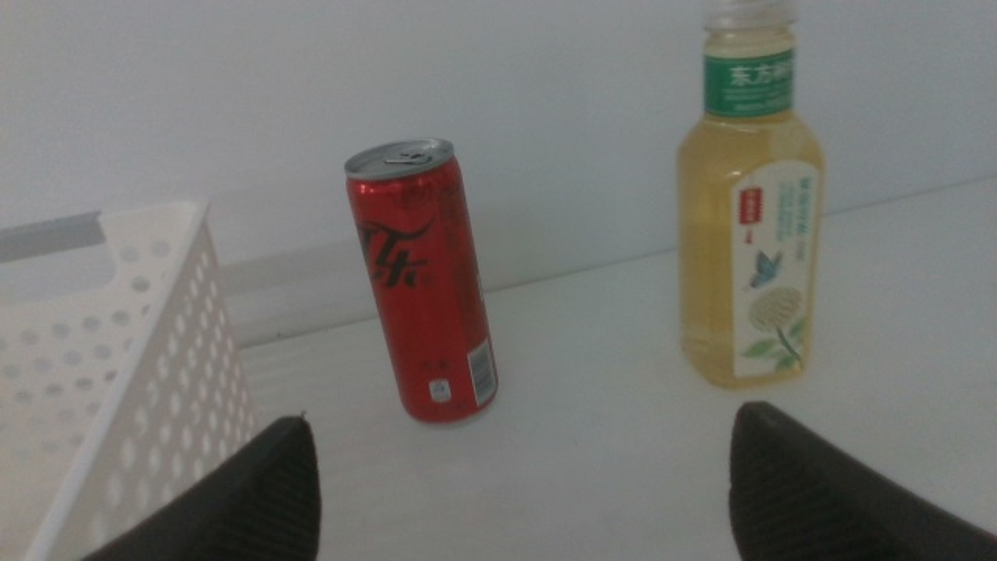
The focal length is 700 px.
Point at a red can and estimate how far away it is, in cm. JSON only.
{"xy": [402, 173], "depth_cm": 30.7}
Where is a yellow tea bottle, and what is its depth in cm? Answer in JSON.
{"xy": [750, 153], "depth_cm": 31.9}
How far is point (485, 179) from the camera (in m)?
0.486
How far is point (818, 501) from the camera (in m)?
0.089
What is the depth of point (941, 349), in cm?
39.5
